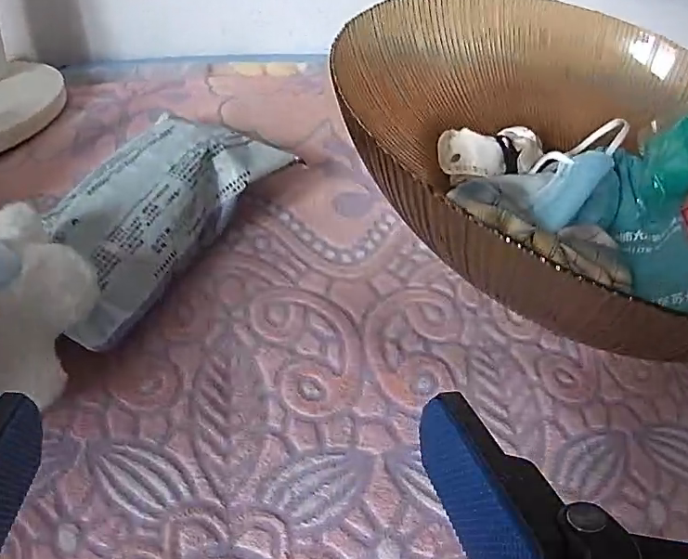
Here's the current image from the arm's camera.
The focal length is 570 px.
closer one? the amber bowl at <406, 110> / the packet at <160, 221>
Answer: packet
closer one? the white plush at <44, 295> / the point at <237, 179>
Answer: white plush at <44, 295>
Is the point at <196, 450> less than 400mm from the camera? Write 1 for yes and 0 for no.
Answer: 1
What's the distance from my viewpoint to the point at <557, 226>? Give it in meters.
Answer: 0.222
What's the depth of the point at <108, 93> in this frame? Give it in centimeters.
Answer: 34.3
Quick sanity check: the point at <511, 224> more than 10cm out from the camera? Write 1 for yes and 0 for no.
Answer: 1
